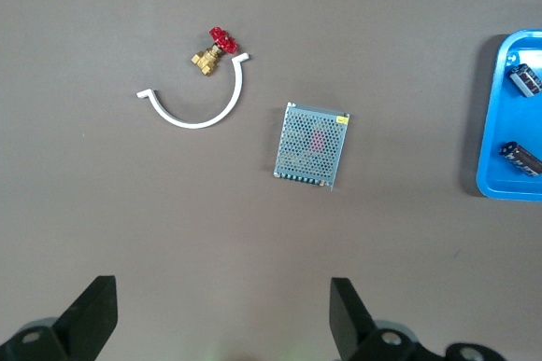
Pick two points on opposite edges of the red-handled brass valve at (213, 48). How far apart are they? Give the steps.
Real span ≈ 7.1 cm
Edge pixels: (196, 64), (228, 35)
Span in the image = √((228 - 196)² + (64 - 35)²) = 43 px
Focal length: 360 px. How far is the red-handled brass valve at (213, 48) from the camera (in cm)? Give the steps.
Distance from the camera = focal length × real span / span in the image = 360 × 7.1 / 43 = 59.4 cm
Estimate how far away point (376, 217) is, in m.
0.638
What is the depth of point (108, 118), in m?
0.646
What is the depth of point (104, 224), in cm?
68.7
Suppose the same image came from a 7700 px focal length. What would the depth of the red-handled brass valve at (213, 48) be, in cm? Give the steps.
Distance from the camera = focal length × real span / span in the image = 7700 × 7.1 / 43 = 1271.4 cm
